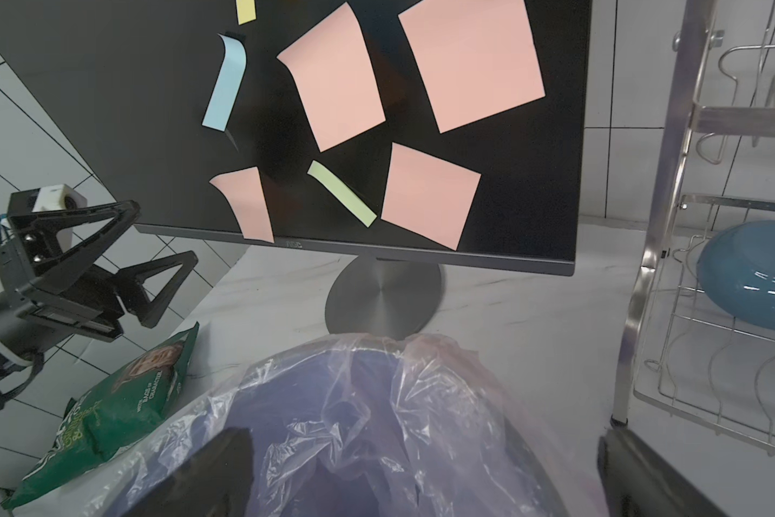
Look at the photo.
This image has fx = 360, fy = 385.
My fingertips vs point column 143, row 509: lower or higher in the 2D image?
higher
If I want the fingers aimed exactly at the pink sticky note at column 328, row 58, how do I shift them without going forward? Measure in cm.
left 7.9 and up 8.0
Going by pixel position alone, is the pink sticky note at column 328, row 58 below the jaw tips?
no
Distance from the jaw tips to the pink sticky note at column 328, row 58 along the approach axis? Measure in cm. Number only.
24.3
